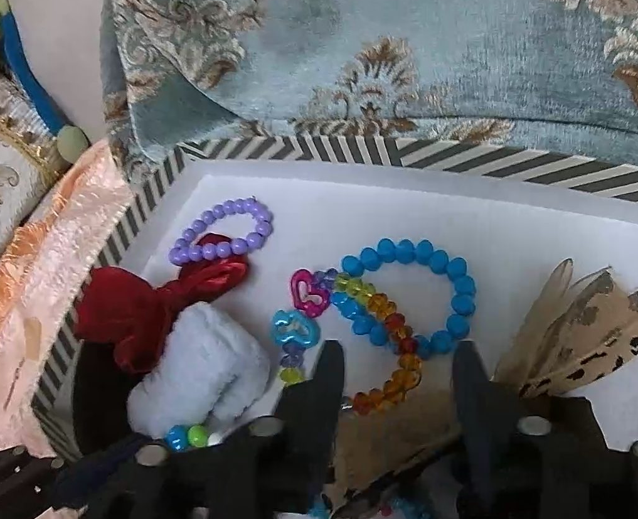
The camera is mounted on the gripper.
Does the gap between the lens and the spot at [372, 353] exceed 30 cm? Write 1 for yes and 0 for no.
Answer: 0
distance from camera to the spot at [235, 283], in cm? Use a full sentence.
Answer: The camera is separated from the spot at [235, 283] by 20.5 cm.
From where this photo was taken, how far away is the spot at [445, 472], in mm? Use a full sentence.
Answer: In this image, the depth of the spot at [445, 472] is roughly 120 mm.
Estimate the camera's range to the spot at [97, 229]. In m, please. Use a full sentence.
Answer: The distance between the lens and the spot at [97, 229] is 0.343 m.
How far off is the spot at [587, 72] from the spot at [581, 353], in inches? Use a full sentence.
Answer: Taking depth into account, the spot at [581, 353] and the spot at [587, 72] are 5.2 in apart.
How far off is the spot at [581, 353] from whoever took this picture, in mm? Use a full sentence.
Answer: Seen from the camera, the spot at [581, 353] lies at a depth of 100 mm.
